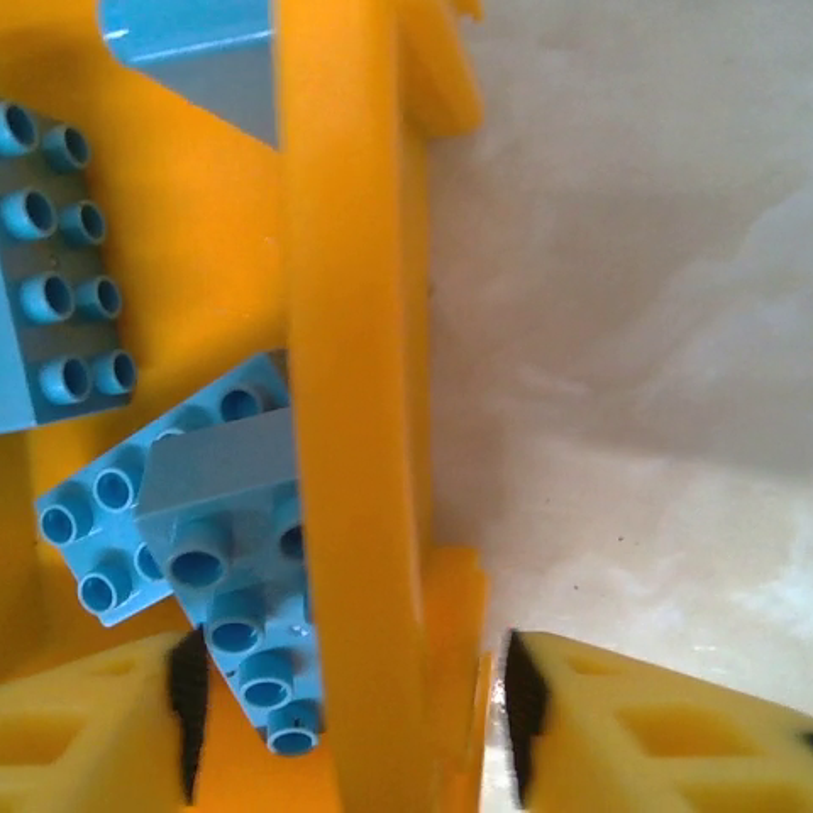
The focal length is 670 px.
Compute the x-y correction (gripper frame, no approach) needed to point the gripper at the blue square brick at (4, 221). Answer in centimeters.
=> 6 to the left, 5 up
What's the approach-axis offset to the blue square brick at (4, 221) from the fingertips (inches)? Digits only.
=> 2
